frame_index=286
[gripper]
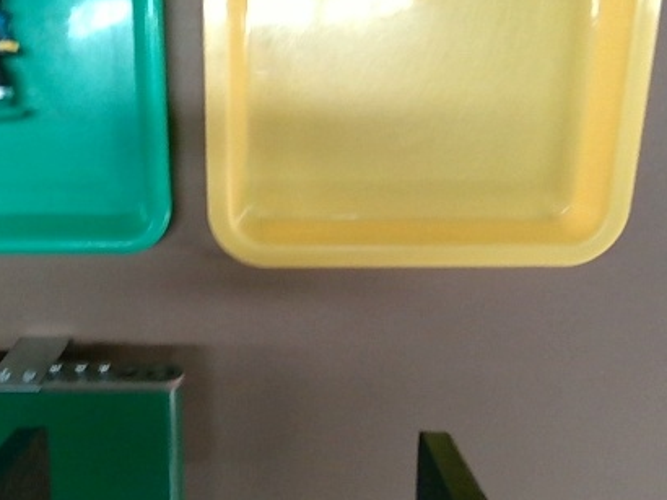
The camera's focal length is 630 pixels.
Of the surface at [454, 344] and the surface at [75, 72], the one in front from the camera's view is the surface at [75, 72].
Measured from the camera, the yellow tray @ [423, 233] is 0.417 m away.
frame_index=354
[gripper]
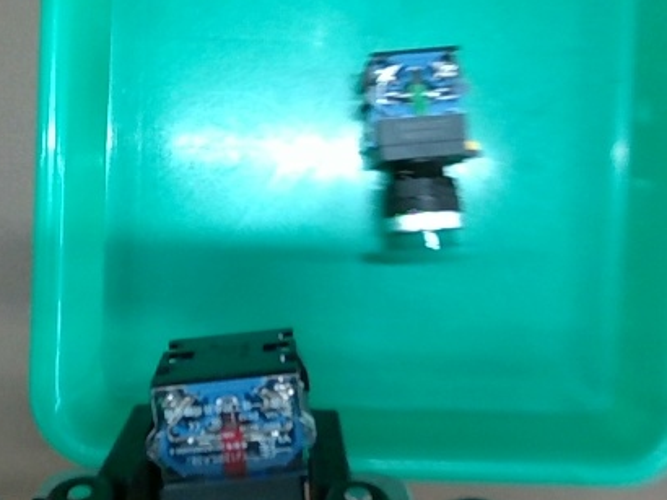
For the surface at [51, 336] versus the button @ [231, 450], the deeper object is the surface at [51, 336].
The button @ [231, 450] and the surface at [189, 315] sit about 0.125 m from each other.
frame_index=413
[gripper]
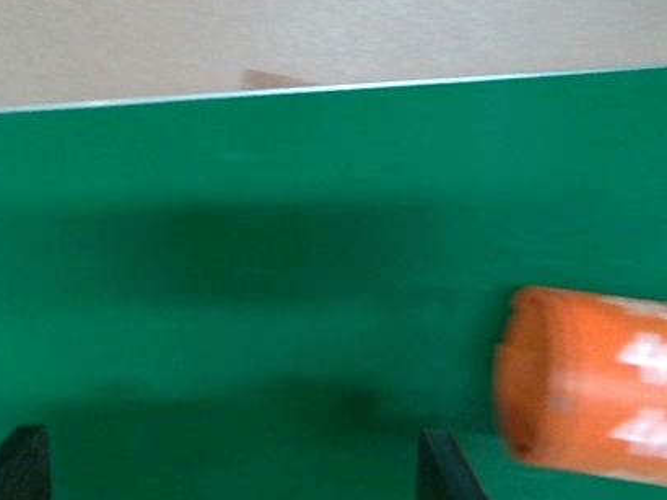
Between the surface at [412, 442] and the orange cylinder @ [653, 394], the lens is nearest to the orange cylinder @ [653, 394].
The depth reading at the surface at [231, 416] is 0.190 m.
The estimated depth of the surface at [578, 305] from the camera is 0.164 m.
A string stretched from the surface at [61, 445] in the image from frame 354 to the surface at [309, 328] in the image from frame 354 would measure 0.105 m.
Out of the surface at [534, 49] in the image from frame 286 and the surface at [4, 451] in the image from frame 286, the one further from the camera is the surface at [534, 49] in the image from frame 286.
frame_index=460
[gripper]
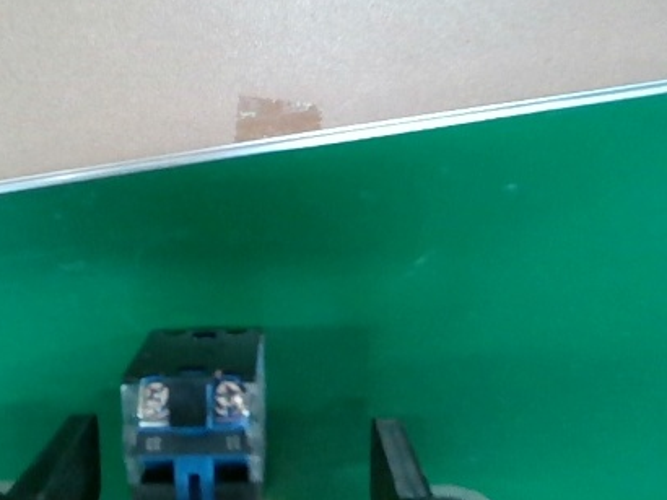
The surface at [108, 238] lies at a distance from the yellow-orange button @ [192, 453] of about 0.059 m.
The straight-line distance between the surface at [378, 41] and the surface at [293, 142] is 0.079 m.
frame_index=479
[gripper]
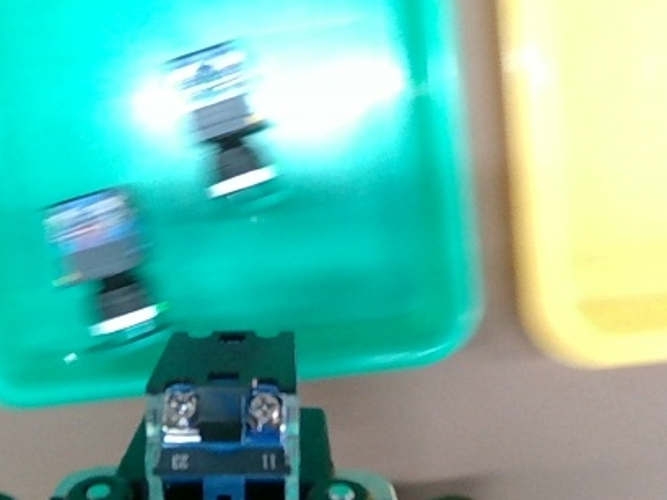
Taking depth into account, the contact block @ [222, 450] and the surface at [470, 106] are 0.245 m apart.
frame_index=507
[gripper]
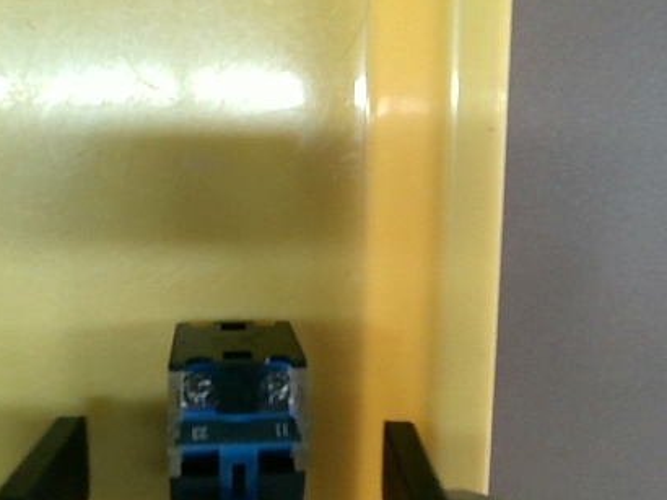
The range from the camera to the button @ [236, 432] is 0.134 m.
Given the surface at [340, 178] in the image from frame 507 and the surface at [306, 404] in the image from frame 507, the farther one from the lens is the surface at [340, 178] in the image from frame 507.
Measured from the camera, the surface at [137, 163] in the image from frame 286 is 0.395 m away.
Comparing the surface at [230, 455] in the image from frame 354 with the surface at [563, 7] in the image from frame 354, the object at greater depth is the surface at [563, 7] in the image from frame 354.
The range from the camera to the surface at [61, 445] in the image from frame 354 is 0.230 m.
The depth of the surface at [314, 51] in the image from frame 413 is 0.237 m.
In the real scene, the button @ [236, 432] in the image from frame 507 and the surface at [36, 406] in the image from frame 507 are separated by 0.062 m, point to point.
